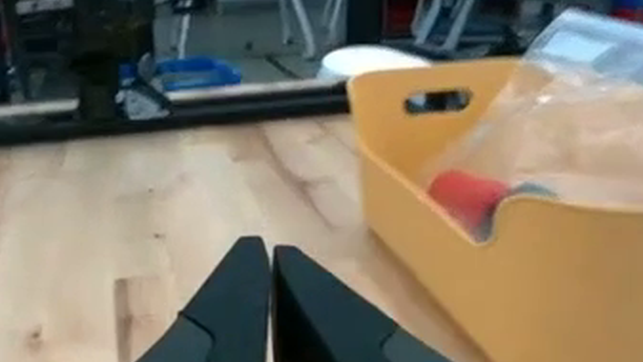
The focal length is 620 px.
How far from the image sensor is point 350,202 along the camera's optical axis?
21.78 inches

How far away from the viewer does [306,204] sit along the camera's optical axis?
547 millimetres

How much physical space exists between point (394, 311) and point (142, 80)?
0.463 metres

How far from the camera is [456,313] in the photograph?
1.272ft

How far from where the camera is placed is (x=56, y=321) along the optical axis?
0.378 meters

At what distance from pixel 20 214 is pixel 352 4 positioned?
4.271 m

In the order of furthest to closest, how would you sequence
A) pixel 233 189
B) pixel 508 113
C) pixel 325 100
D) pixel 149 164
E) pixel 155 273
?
1. pixel 325 100
2. pixel 149 164
3. pixel 233 189
4. pixel 508 113
5. pixel 155 273

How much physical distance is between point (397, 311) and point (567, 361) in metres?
0.110

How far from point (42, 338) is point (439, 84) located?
0.355 metres

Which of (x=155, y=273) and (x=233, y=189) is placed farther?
(x=233, y=189)

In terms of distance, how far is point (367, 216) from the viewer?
1.635 ft

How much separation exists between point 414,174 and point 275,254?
426 millimetres

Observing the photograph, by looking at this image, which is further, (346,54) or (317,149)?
(346,54)

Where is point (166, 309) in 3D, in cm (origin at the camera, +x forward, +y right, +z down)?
(39.8, -10.2, 8.5)

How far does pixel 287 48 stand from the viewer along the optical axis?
4918 millimetres

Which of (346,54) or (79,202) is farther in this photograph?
(346,54)

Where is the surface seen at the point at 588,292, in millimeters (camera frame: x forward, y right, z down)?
(302, 117, 50)

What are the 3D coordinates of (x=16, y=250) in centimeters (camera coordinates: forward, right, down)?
(45.7, -24.2, 5.6)

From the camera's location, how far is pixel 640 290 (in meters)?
0.302

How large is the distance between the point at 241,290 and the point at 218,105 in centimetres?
71.8

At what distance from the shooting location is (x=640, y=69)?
45.3 cm

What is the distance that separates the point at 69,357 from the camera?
1.143 ft

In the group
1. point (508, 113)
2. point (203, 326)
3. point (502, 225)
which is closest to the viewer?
point (203, 326)
